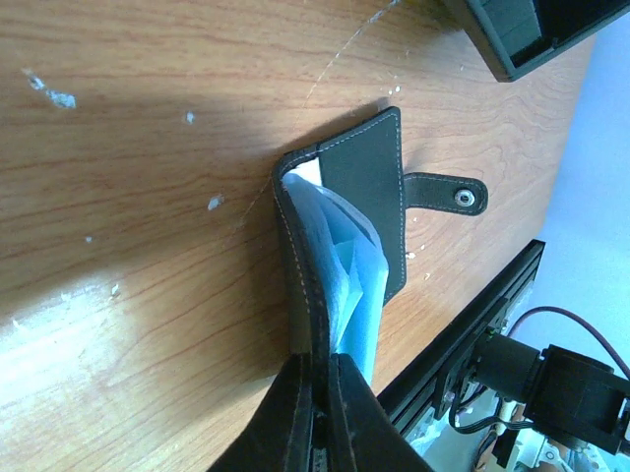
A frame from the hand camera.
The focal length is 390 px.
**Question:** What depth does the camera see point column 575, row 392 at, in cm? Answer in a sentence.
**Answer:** It's roughly 35.8cm from the lens.

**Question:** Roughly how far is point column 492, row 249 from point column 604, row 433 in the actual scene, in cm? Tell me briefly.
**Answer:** Best guess: 18.8cm.

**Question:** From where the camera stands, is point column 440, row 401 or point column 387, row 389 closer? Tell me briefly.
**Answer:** Point column 387, row 389, by the look of it.

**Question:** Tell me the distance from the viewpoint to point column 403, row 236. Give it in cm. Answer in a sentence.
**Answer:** Point column 403, row 236 sits about 21.3cm away.

